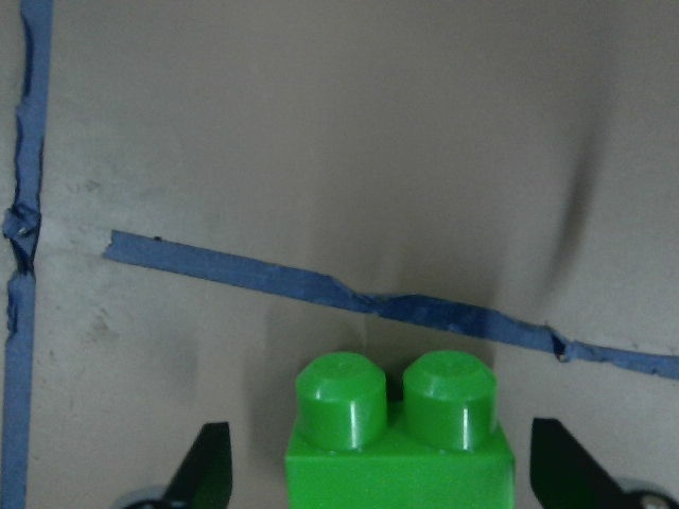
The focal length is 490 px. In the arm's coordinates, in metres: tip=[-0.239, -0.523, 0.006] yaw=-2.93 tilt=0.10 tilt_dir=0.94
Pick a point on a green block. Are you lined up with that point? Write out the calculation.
Green block: pixel (430, 451)
Going straight down, the gripper lands at: (379, 435)
Offset right in the image ≈ 0.014 m
Offset up in the image ≈ 0.009 m (measured in the arm's xy plane; from this camera angle, the point appears below the landing spot)
Image right, in the arm's axes = (cos(yaw), sin(yaw)) = (cos(-2.93), sin(-2.93)) = (-0.978, -0.210)
Image up, in the arm's axes = (-sin(yaw), cos(yaw)) = (0.210, -0.978)
Move = offset right × image right + offset up × image up = 0.014 × (-0.978, -0.210) + 0.009 × (0.210, -0.978) = (-0.012, -0.012) m
Target = tip + move = (-0.239, -0.523) + (-0.012, -0.012) = (-0.251, -0.535) m
Distance to move = √((-0.012)² + (-0.012)²) = 0.017 m
Lined up (within 0.02 m)? 0.017 < 0.02, so yes
